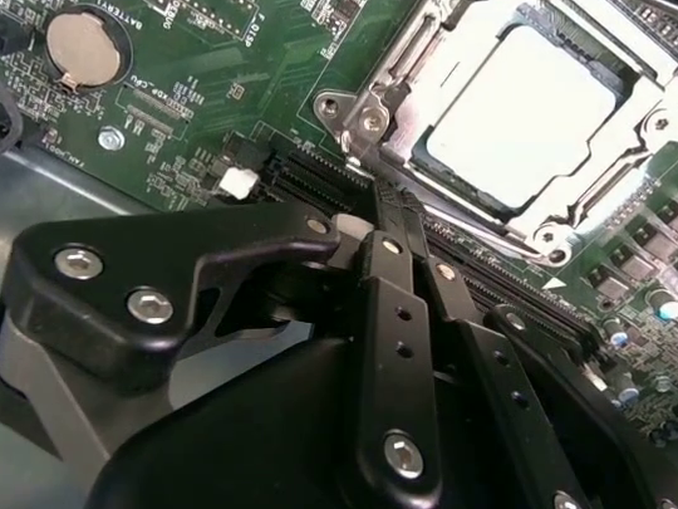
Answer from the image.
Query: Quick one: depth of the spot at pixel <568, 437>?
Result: 9.6 centimetres
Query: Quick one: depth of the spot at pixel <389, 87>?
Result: 13.9 centimetres
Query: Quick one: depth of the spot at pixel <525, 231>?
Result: 16.1 centimetres
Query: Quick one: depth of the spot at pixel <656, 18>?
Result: 12.8 centimetres
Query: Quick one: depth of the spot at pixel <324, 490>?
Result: 6.2 centimetres
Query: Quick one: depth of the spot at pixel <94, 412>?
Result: 6.5 centimetres
